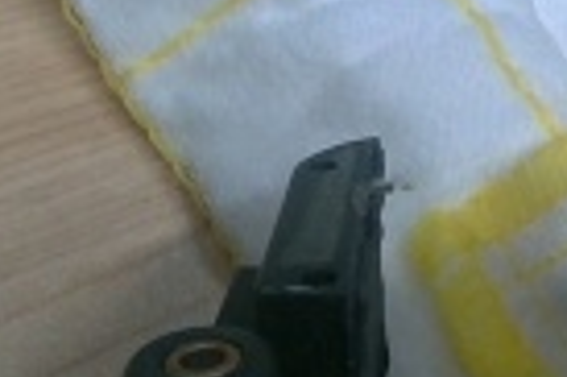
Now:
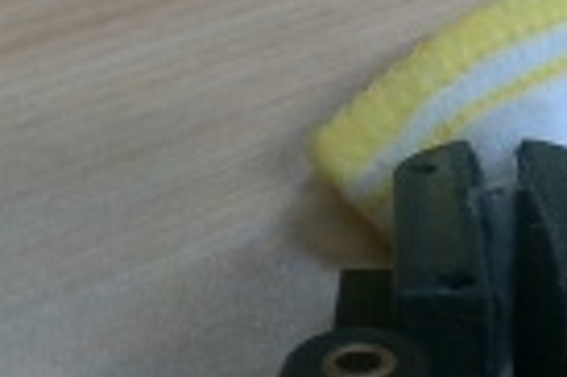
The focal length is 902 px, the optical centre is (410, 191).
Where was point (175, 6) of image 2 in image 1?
out of view
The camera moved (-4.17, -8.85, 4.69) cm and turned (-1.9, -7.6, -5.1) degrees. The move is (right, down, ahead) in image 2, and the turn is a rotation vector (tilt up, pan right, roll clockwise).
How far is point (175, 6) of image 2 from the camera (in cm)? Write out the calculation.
In image 1: out of view, so can't triangulate
Depth ≈ 12.3 cm
